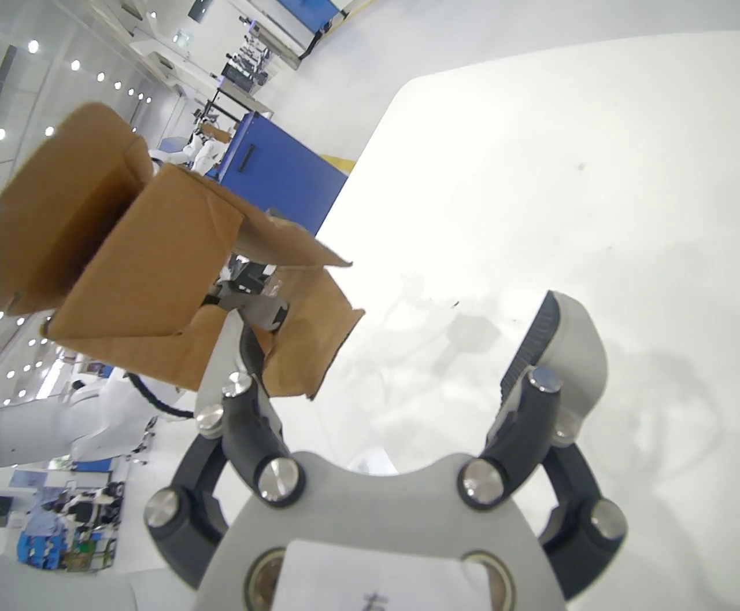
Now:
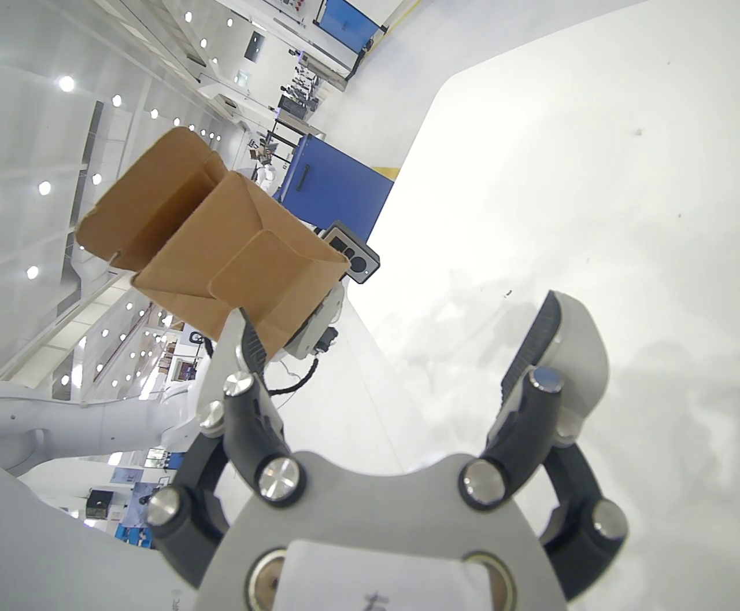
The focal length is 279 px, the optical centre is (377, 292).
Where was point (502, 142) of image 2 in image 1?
[455, 155]
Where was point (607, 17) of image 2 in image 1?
[562, 49]
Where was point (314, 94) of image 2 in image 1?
[263, 68]
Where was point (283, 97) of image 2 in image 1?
[228, 65]
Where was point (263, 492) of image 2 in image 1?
on the gripper
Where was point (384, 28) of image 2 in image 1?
[344, 12]
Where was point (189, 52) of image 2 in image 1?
[124, 3]
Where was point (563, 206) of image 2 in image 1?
[507, 226]
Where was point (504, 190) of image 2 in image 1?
[455, 202]
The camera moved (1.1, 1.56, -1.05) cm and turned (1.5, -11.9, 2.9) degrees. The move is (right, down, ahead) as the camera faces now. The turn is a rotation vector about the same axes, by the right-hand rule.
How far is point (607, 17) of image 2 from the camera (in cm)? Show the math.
Same point in image 1: (562, 49)
Lens distortion: too large to triangulate
Depth by eye ≈ 32.6 cm
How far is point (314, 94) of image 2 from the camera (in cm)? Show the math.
Same point in image 1: (263, 68)
Lens distortion: too large to triangulate
Depth by eye ≈ 507.4 cm
